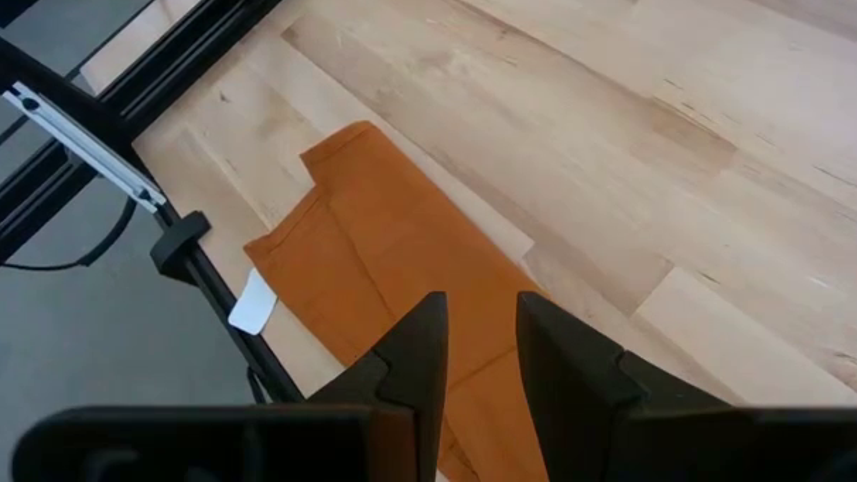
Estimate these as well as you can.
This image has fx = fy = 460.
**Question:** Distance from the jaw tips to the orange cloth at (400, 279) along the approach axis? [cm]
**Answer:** 21 centimeters more.

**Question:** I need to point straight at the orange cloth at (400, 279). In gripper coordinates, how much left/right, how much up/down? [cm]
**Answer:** You'd move 4 centimeters left and 10 centimeters down.

